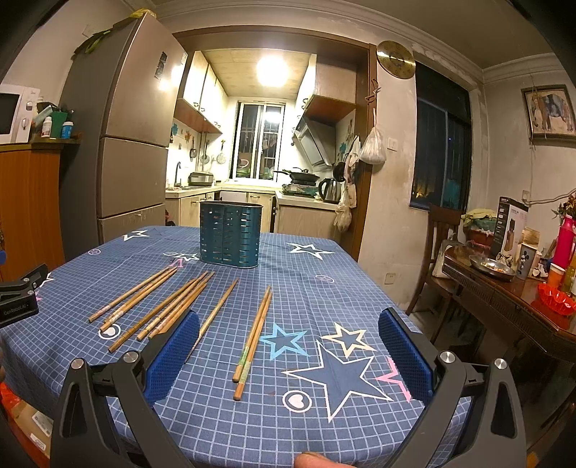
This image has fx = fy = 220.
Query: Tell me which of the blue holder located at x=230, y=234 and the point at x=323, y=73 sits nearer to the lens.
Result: The blue holder located at x=230, y=234 is in front.
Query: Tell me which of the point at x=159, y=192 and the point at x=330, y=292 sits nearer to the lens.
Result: The point at x=330, y=292 is in front.
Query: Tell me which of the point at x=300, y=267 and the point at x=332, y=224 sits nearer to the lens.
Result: The point at x=300, y=267 is in front.
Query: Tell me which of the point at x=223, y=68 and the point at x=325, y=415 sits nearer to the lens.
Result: The point at x=325, y=415 is in front.
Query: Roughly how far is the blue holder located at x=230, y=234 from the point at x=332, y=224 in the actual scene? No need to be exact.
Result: I get 135 cm.
